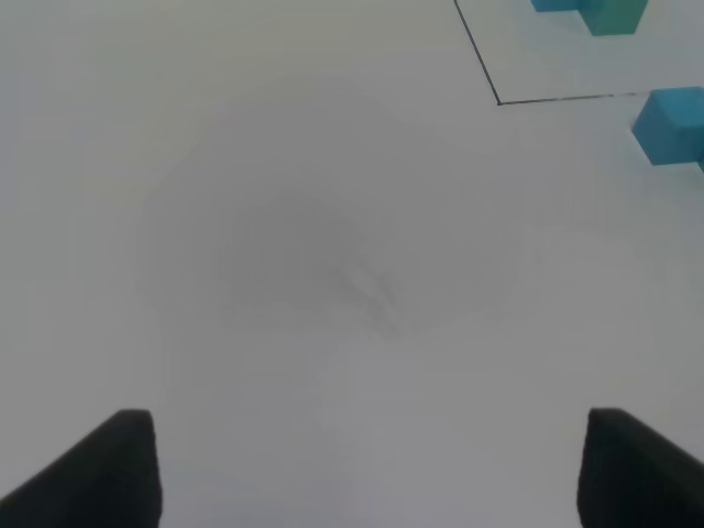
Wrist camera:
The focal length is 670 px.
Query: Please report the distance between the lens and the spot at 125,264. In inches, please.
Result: 16.1
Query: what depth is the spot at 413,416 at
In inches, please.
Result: 14.5
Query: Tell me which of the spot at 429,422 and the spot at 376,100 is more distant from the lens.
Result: spot at 376,100
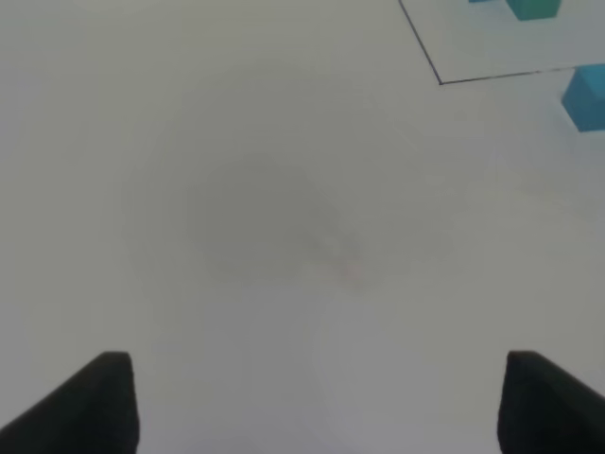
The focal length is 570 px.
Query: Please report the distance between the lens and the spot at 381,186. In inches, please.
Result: 17.9
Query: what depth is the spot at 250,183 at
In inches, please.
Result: 17.7
